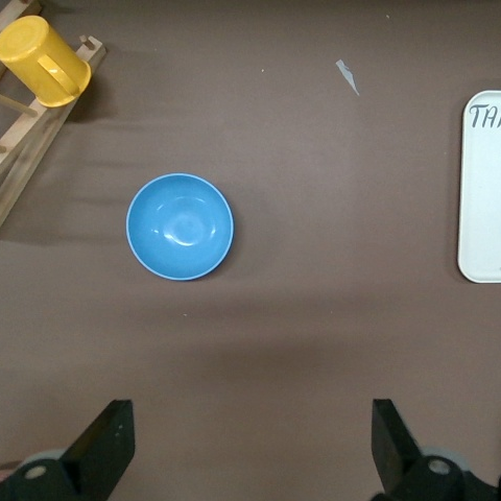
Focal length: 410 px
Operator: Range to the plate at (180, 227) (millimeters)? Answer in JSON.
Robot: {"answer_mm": 545}
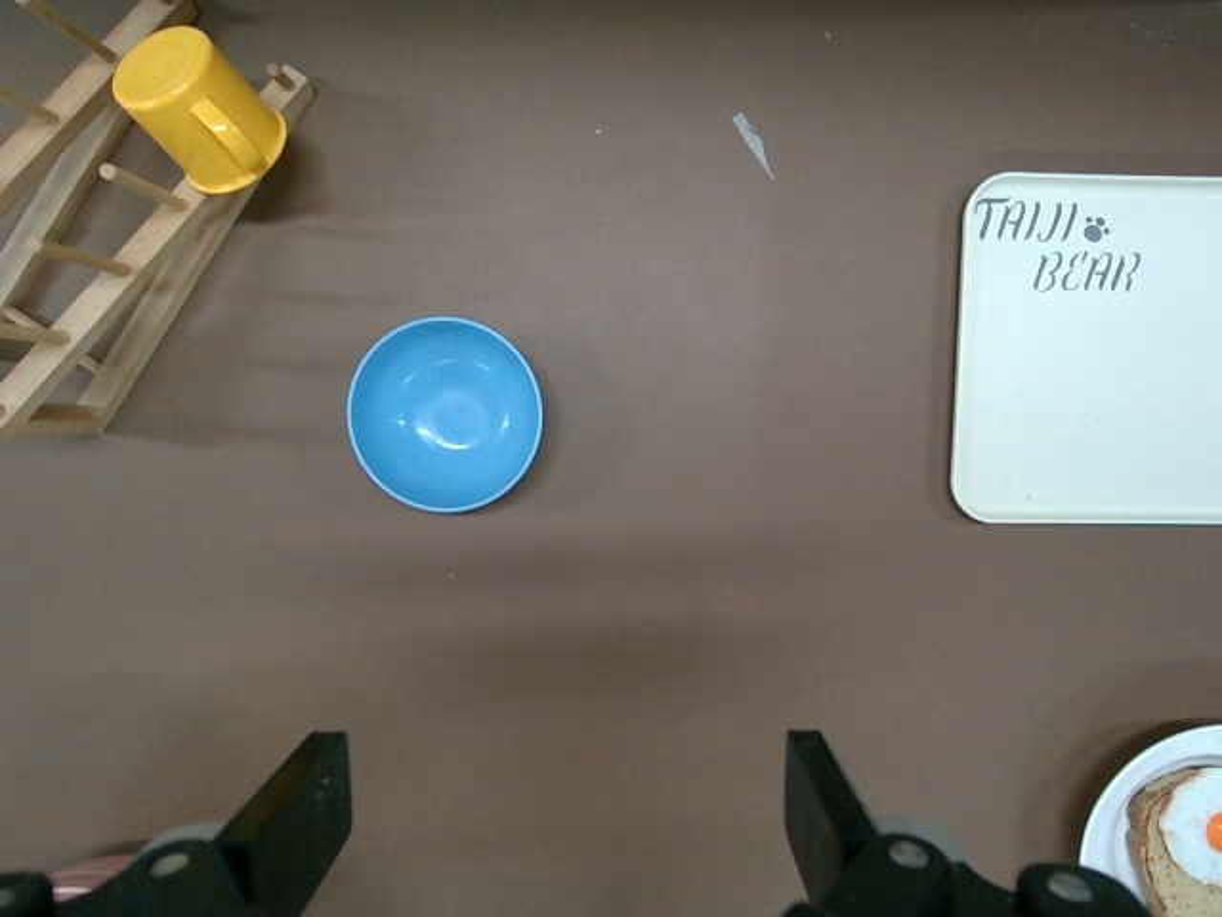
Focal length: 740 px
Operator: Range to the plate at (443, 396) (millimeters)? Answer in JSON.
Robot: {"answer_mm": 544}
